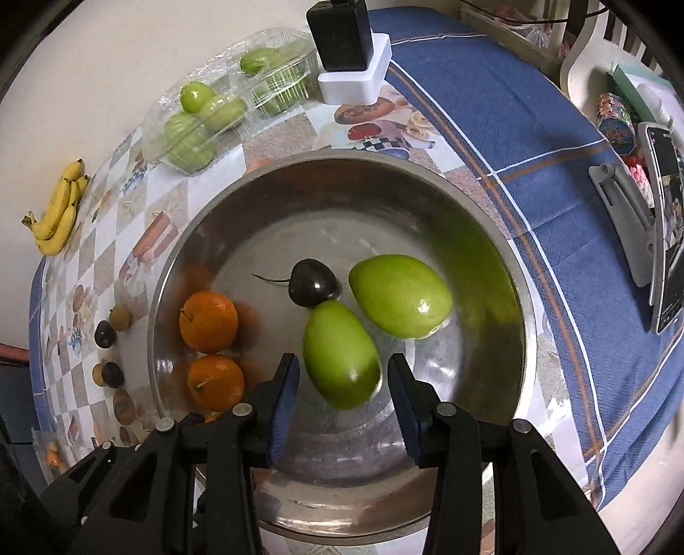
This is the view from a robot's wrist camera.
To approach the green fruit near (340, 355) from the side facing the orange near (207, 320), do I come in from the right or left, in the camera view? Left.
If something struck the orange near (207, 320) on its left as seen in the photo, would the orange near (207, 320) move toward the middle or the edge of the frame? The middle.
